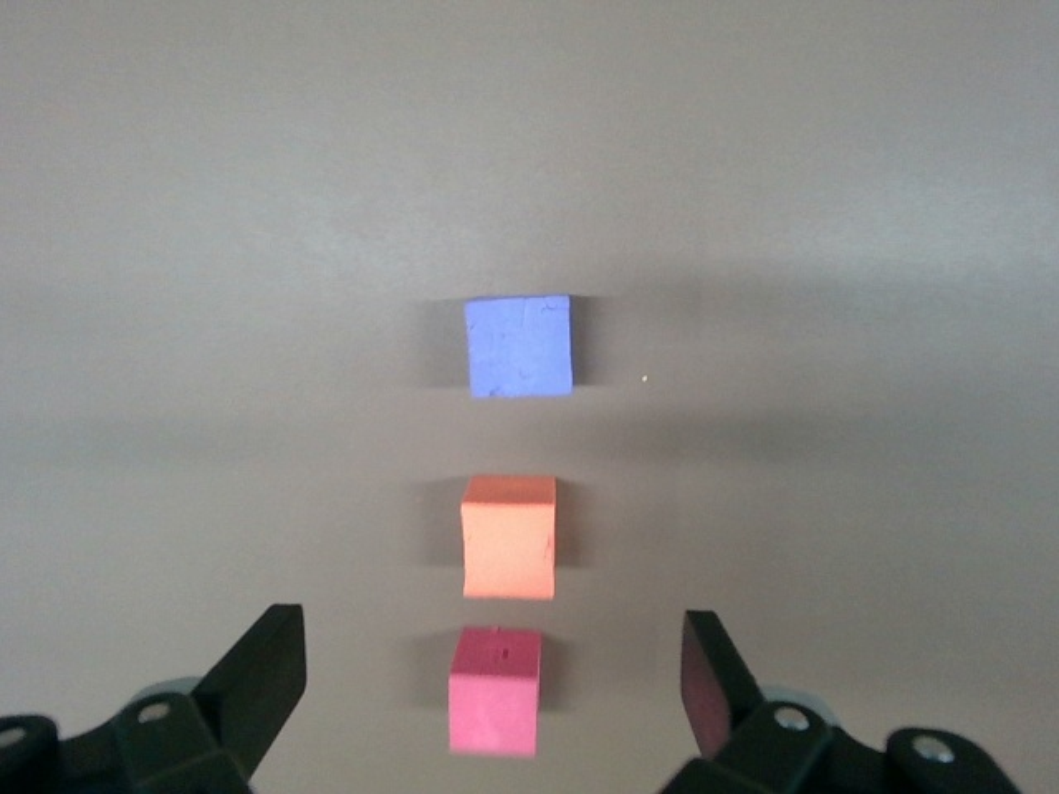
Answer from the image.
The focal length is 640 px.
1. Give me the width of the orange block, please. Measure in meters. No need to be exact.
0.06
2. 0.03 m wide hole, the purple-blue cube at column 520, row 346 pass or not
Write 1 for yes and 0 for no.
0
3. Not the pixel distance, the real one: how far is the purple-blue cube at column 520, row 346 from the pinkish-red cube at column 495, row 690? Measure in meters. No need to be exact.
0.23
